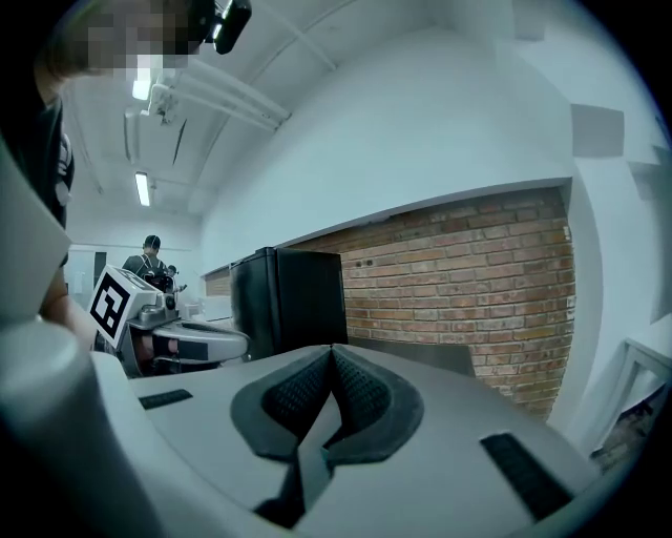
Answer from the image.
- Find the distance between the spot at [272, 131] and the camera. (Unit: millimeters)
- 1362 millimeters, roughly.
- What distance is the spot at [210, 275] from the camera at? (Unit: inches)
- I'd say 112 inches.
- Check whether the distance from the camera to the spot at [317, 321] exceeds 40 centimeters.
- Yes.
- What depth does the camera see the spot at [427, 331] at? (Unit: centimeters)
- 68 centimeters from the camera.
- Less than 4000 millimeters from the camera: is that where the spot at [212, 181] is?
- Yes.
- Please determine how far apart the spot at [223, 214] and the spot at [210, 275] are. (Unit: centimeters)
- It's about 149 centimeters.
